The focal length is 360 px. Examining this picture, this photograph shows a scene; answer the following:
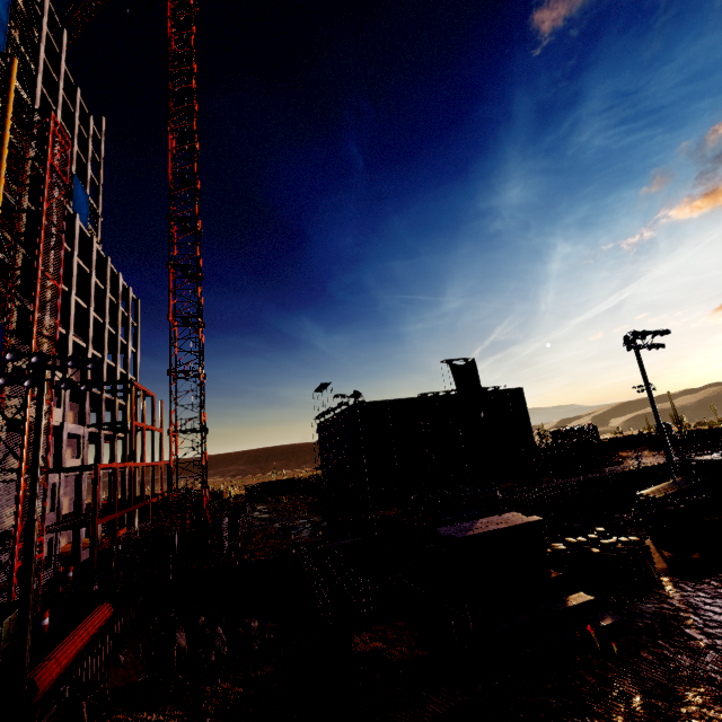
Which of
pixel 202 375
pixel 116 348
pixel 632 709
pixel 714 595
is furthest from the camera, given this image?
pixel 116 348

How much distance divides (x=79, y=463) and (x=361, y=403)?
2607cm

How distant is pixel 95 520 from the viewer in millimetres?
25984

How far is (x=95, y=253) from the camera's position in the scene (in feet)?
126

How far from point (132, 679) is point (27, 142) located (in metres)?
35.5

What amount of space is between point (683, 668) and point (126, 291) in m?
59.2

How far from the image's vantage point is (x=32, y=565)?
11672mm

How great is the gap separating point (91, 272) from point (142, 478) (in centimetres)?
2203

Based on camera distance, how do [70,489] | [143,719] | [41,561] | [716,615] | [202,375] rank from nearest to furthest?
[143,719]
[716,615]
[41,561]
[202,375]
[70,489]

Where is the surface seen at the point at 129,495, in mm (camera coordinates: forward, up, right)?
(33594, -12545, -21573)

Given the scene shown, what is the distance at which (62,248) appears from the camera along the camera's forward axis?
25.5m

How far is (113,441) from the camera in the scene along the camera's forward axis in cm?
4091

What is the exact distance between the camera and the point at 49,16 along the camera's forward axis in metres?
42.0

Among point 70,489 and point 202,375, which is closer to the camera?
point 202,375

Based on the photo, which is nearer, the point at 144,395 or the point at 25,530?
the point at 25,530

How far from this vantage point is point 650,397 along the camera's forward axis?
826 inches

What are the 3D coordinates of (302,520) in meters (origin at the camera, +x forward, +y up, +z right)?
(37.53, -16.60, -6.04)

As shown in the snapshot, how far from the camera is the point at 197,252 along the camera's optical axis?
1332 inches

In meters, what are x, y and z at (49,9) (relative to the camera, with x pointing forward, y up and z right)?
(41.38, 40.28, -35.75)

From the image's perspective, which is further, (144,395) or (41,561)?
(144,395)

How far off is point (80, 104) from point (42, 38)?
35.5ft

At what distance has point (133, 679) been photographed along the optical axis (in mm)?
17562

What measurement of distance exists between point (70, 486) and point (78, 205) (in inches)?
1217
